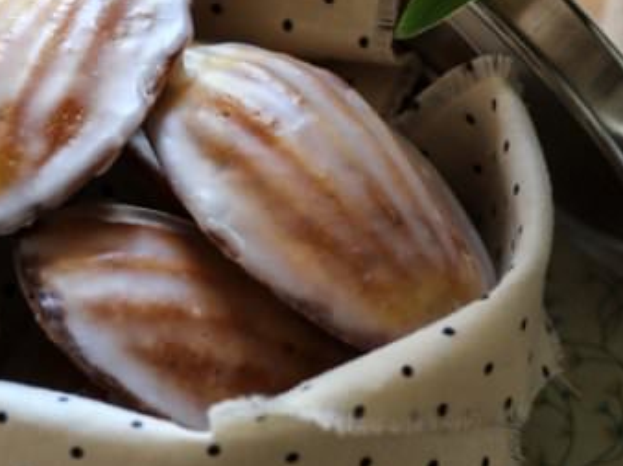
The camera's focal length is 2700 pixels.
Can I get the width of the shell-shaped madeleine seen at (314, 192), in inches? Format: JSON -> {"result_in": 1.6}
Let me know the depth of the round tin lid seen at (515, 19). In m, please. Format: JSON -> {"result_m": 0.583}
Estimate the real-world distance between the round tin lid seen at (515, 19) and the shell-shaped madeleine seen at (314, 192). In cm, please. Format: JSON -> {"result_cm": 7.1}
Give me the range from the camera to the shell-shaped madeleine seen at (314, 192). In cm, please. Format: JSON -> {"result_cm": 53.9}
